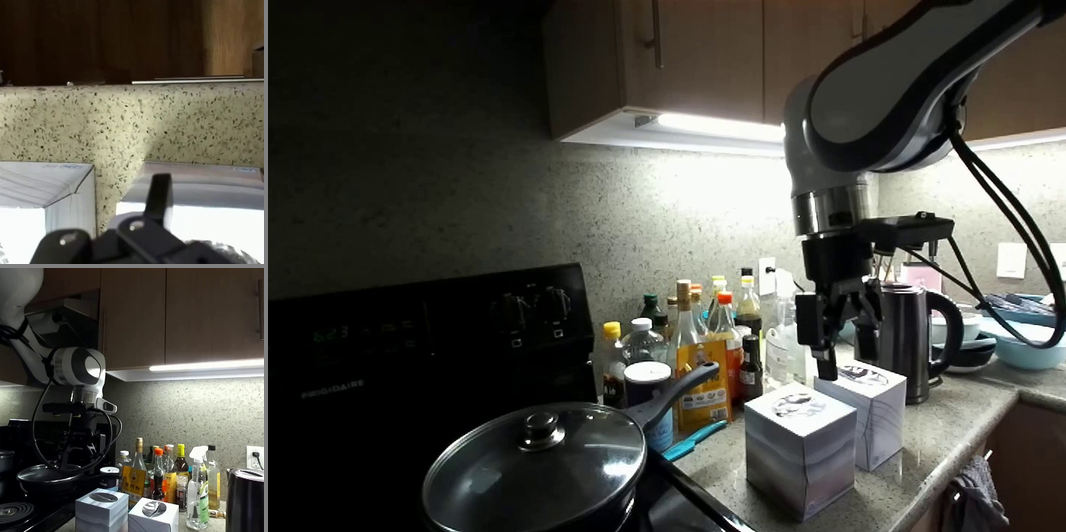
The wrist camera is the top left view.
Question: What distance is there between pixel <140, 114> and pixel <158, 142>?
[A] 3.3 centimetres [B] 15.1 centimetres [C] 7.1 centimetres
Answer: A

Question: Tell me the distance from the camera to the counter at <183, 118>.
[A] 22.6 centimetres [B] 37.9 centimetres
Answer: B

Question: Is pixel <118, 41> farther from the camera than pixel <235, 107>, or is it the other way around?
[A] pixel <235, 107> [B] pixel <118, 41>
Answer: B

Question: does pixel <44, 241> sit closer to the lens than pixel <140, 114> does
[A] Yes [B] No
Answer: A

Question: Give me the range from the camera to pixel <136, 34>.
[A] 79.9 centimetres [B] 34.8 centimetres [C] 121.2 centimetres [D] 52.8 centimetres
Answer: C

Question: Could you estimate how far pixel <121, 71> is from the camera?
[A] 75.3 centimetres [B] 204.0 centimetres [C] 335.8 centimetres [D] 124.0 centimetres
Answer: D

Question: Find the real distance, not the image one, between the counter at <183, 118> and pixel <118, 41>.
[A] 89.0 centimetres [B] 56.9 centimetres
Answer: A

